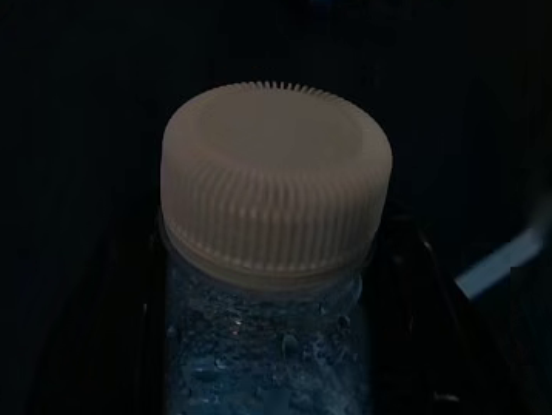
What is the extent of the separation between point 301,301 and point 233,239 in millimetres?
11

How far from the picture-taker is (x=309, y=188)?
0.225ft

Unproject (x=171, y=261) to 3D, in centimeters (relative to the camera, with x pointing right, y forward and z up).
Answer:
(-1.3, 7.7, -0.6)

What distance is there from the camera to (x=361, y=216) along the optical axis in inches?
2.88

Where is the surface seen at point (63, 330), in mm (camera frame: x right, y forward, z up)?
(-24, 70, -14)

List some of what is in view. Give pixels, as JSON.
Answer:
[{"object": "water bottle", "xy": [275, 283]}]

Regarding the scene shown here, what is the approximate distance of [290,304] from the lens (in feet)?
0.25

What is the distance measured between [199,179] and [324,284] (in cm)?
1.9

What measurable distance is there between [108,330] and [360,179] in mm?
33

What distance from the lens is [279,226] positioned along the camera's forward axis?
2.71 inches

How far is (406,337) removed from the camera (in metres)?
0.07

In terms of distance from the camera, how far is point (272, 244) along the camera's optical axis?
70mm

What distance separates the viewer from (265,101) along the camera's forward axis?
0.09 metres

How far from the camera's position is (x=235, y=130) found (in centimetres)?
7.6
